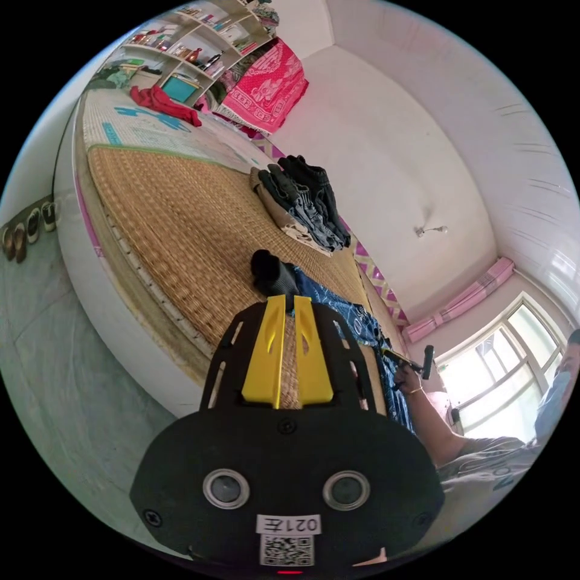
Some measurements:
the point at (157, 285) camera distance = 17.9 cm
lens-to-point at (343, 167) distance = 219.9 cm
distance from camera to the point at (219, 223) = 36.5 cm
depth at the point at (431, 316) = 273.4 cm
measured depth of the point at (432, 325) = 265.5 cm
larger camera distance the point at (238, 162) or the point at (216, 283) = the point at (238, 162)
